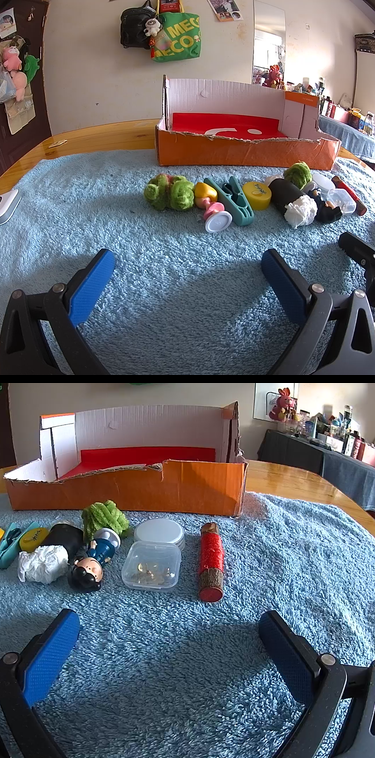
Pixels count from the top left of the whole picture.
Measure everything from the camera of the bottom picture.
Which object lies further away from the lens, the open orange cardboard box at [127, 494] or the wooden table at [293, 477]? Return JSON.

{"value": "wooden table"}

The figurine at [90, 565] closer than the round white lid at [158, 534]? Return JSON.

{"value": true}

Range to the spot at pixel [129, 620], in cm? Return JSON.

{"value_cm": 11.3}

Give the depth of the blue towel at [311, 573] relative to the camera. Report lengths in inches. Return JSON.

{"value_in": 5.9}

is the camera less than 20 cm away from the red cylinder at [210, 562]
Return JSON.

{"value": true}

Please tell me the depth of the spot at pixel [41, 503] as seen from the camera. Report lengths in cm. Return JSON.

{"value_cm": 19.5}

